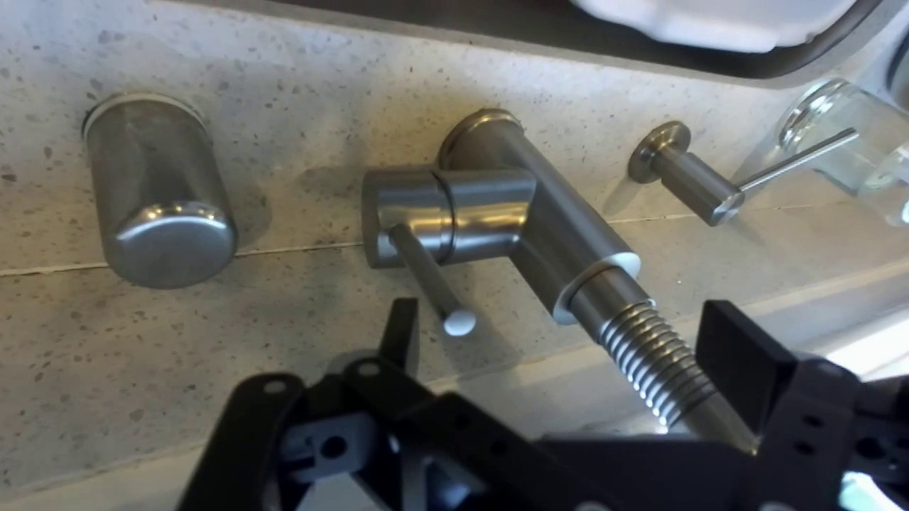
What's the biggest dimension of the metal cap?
7.7 cm
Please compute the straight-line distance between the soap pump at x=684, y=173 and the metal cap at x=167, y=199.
31.9 cm
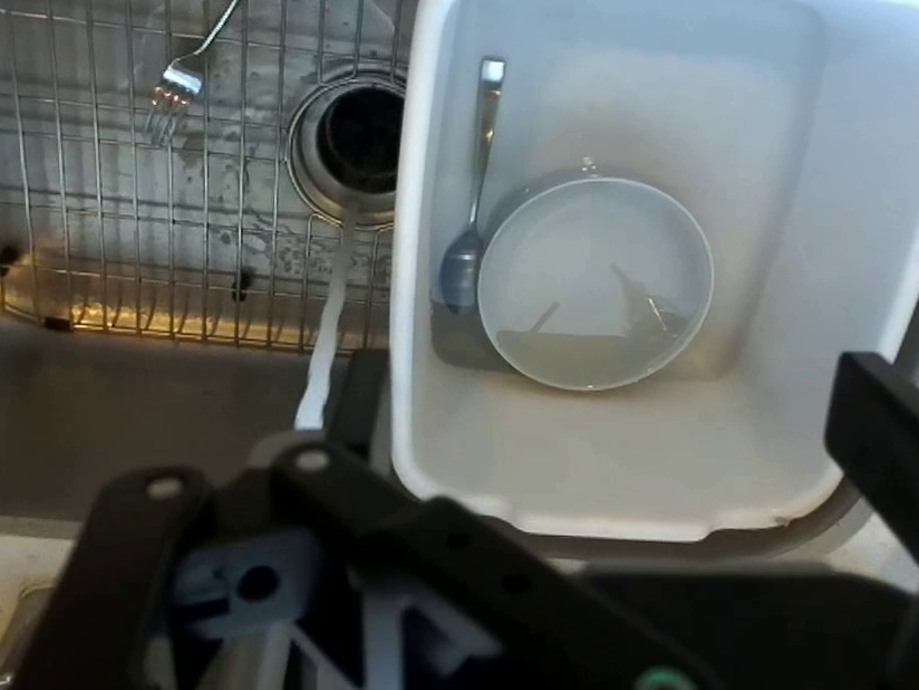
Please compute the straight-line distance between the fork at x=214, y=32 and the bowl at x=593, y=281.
33.3 cm
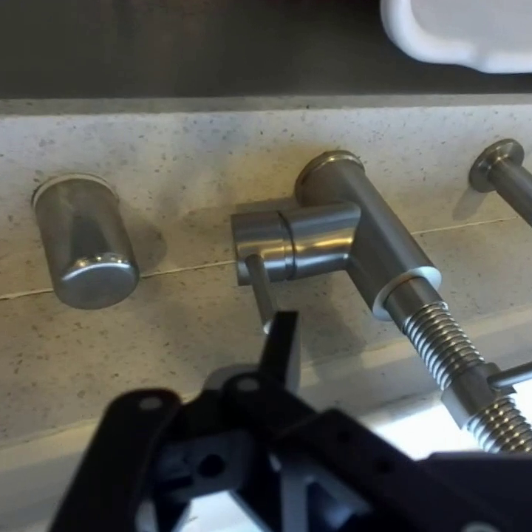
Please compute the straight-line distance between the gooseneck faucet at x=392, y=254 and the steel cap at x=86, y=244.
16.7 cm
